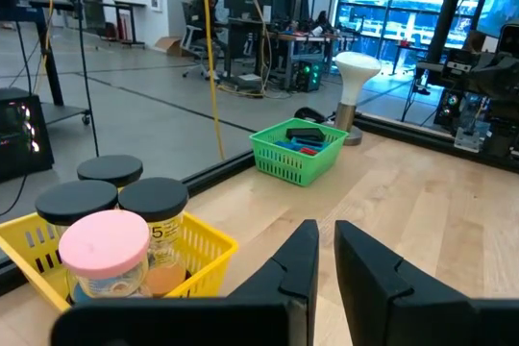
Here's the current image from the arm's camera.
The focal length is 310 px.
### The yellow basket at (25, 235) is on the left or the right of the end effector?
Left.

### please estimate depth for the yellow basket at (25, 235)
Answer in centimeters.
23.7 centimetres.

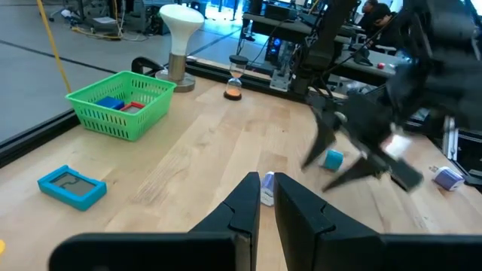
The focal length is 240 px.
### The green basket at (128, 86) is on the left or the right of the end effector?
Left.

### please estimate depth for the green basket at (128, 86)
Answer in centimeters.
47.1 centimetres.

